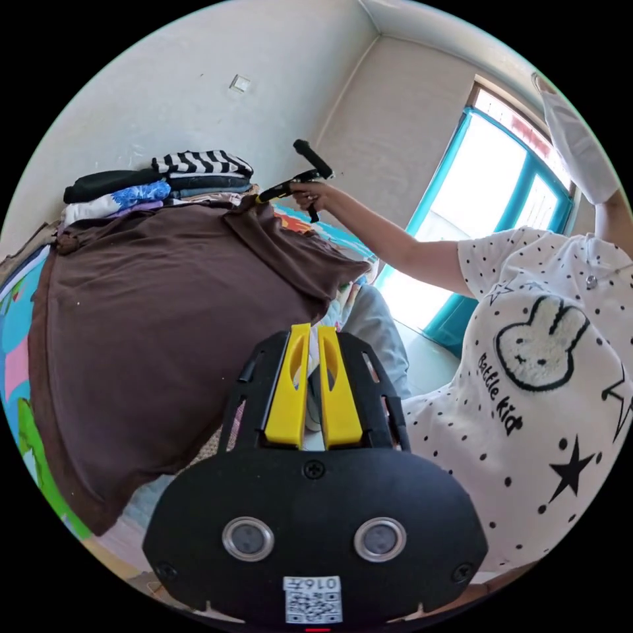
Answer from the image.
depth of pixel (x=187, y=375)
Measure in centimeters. approx. 16.4 cm
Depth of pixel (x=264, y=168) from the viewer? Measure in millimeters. approx. 1089 mm
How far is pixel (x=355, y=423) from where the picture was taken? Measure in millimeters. approx. 64 mm
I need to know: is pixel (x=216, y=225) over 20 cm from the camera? yes
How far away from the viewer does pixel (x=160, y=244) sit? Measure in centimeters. approx. 29.7 cm
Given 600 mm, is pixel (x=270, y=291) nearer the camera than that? yes
